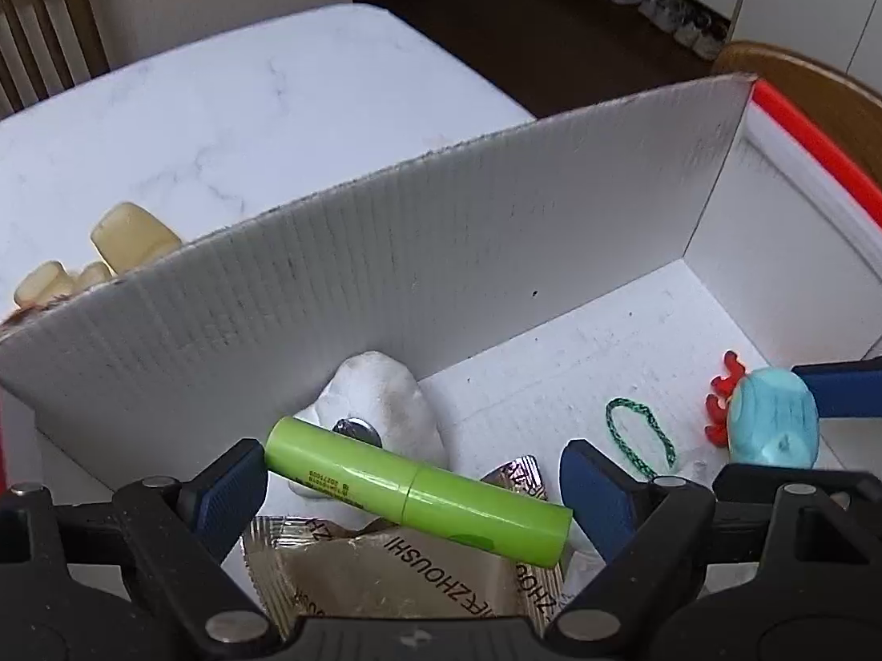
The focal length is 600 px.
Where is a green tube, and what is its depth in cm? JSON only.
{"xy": [420, 490], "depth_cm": 13.6}
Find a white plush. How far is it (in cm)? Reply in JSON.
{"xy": [380, 398], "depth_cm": 19.4}
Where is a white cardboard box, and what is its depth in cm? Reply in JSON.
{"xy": [420, 270], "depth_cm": 18.9}
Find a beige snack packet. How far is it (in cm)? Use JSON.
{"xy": [388, 574], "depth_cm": 16.4}
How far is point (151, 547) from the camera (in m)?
0.07
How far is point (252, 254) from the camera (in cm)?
15.3
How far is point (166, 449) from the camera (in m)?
0.19
